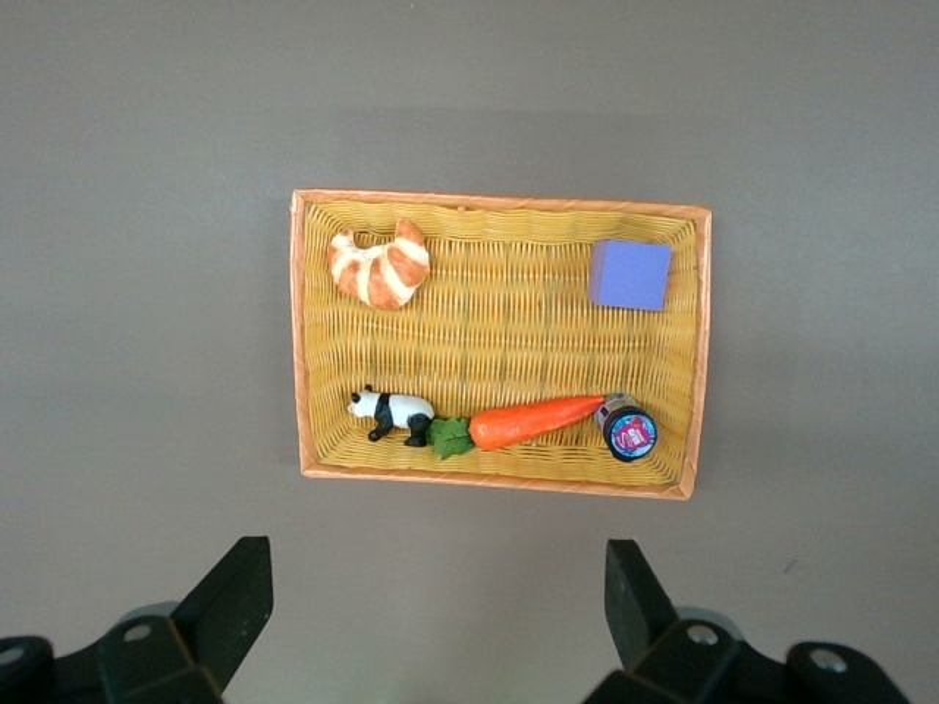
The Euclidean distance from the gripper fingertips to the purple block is 42.1cm.
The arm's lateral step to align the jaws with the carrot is 3.3cm right.
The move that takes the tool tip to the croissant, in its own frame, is 7.9cm left, 10.9cm up and 40.3cm forward.
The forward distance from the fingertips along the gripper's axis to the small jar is 35.9cm.
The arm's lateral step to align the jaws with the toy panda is 7.6cm left.
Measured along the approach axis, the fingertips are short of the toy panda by 42.8cm.
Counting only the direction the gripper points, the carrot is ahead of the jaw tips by 42.1cm.
